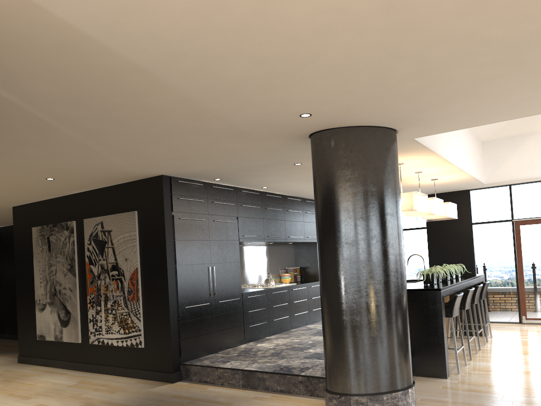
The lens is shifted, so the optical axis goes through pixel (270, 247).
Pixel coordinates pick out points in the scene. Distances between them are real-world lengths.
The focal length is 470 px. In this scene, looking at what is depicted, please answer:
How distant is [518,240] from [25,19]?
9.15m

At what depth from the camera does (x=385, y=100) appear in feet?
12.2

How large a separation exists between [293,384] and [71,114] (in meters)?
3.54

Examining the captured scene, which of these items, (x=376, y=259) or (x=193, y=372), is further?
(x=193, y=372)

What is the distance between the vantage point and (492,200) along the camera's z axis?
942 centimetres

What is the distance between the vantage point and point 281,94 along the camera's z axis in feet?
11.4

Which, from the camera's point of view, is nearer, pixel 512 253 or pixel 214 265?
pixel 214 265

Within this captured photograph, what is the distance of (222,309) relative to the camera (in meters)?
6.98

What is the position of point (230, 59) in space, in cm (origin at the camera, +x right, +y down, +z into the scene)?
(-24, -113, 281)

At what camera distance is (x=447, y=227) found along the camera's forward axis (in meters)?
9.80

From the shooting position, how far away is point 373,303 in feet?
14.4

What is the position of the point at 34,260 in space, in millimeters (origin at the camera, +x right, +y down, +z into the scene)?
(-3945, 211, 7782)

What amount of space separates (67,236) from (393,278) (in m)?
5.19

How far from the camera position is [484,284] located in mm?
7556

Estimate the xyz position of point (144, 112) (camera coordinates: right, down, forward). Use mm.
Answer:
(-994, -1063, 3680)

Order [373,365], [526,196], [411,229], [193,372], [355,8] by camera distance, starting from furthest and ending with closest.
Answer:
[411,229]
[526,196]
[193,372]
[373,365]
[355,8]

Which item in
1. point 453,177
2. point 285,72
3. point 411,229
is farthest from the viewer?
point 411,229

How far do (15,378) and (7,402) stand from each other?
1.43m

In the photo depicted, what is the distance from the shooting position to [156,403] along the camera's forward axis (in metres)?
5.23

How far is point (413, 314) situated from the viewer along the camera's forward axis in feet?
18.7

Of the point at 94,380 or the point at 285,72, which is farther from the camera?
the point at 94,380

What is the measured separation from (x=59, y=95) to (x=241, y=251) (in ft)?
18.3

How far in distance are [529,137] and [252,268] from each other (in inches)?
221
